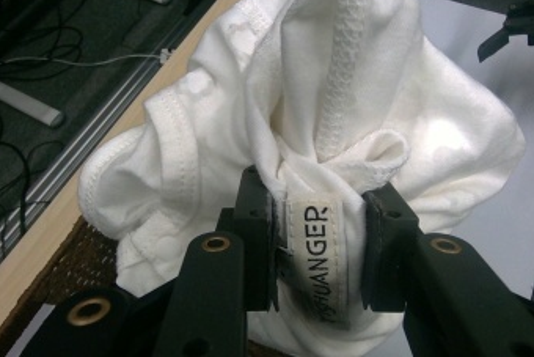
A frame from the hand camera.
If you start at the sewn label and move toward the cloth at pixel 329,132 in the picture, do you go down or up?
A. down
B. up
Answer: B.
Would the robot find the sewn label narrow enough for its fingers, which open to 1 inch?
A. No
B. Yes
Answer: B.
